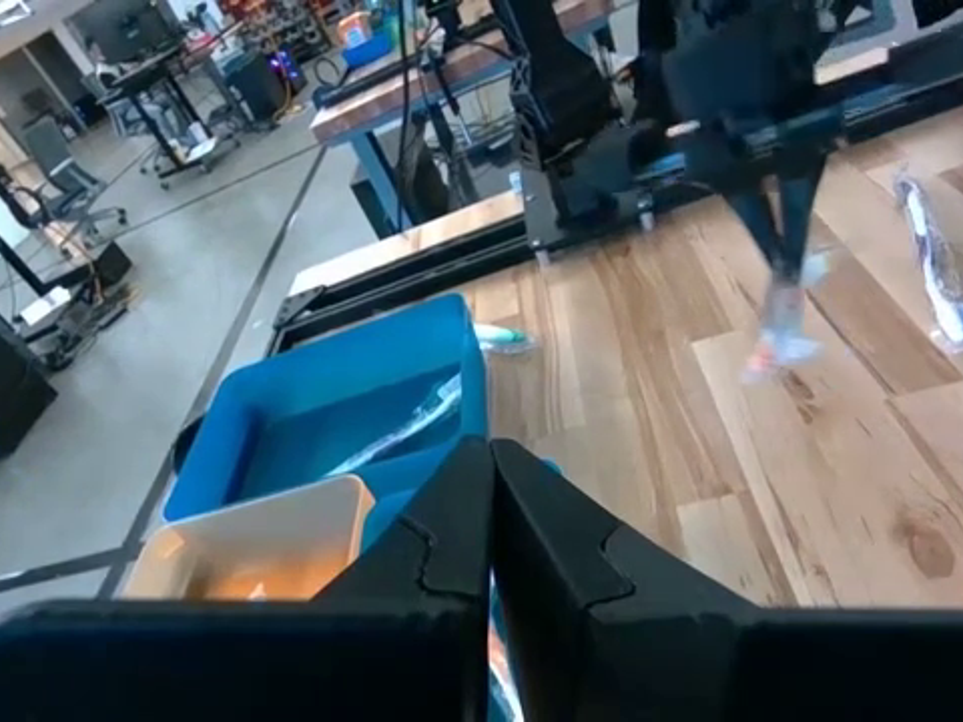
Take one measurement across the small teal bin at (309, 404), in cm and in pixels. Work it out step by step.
Actual size ~ 26.9 cm
Opposite edges: (174, 482), (484, 372)
Size in the image = sqrt((484 - 174)**2 + (482 - 372)**2) = 329 px
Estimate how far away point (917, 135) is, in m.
0.563
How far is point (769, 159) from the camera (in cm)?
32.4
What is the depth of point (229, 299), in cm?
337.4
